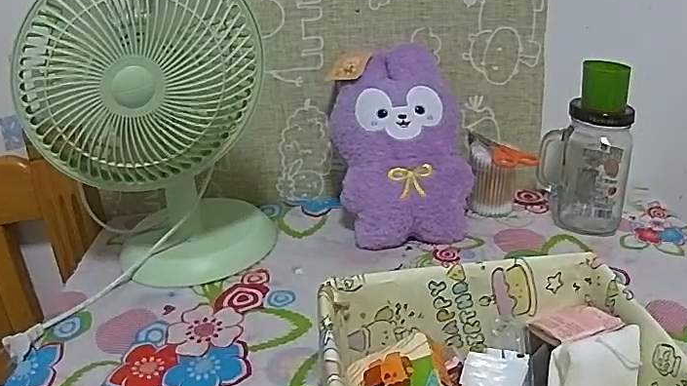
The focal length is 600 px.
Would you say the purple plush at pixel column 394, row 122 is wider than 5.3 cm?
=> yes
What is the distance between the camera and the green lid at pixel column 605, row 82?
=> Looks like 56.3 cm.
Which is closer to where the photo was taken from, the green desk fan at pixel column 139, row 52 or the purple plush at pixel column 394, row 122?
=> The green desk fan is nearer.
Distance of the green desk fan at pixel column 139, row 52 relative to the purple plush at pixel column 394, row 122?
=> Estimated: 27.2 cm.
